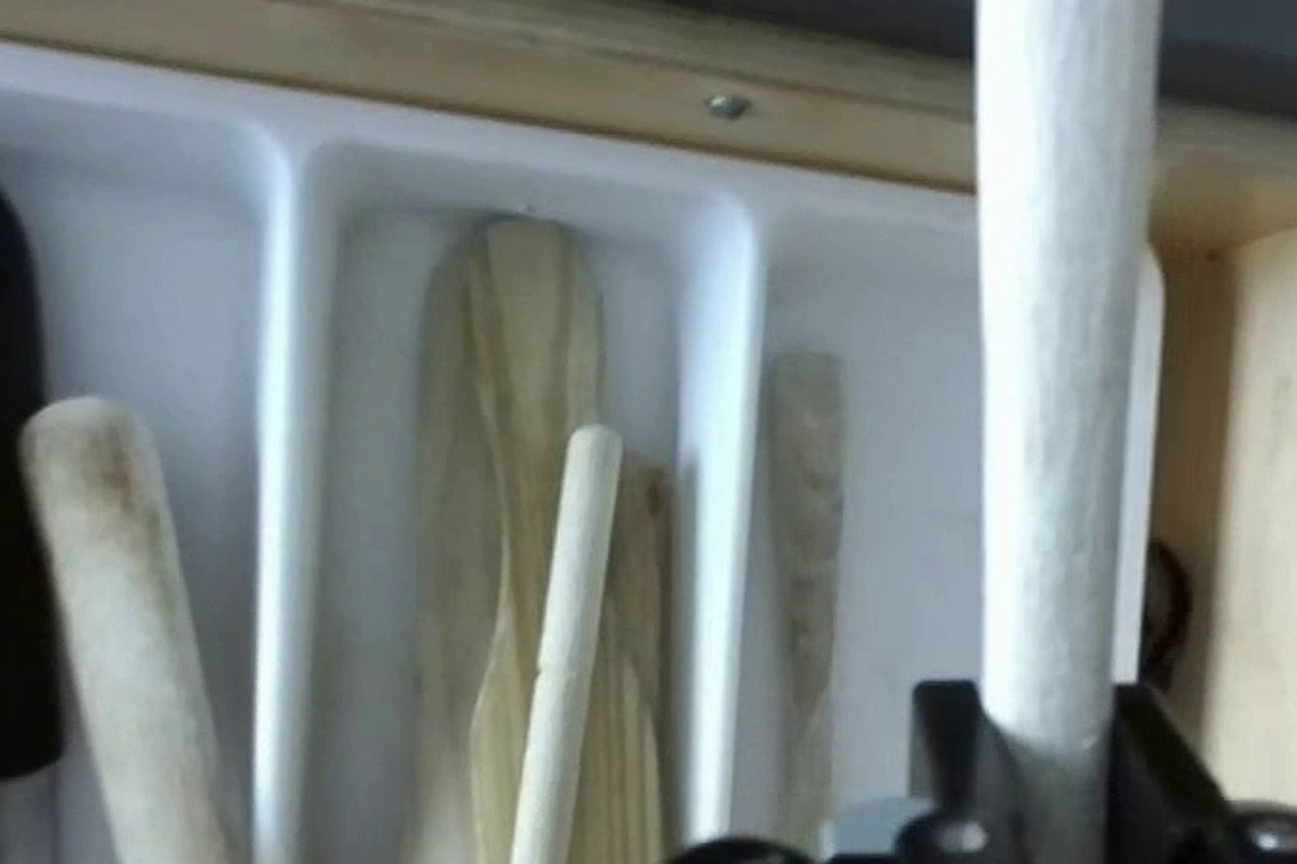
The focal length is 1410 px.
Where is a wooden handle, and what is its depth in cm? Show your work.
Position in the image: (91, 466)
Endpoints: (104, 801), (218, 775)
Apparent size = sqrt((218 - 104)**2 + (801 - 775)**2) = 117 px
True size ~ 2.1 cm
Depth = focal length * true size / apparent size = 1410 * 2.1 / 117 = 25.3 cm
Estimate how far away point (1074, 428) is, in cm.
14.0
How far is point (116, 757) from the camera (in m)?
0.269
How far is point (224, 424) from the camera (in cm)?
29.8
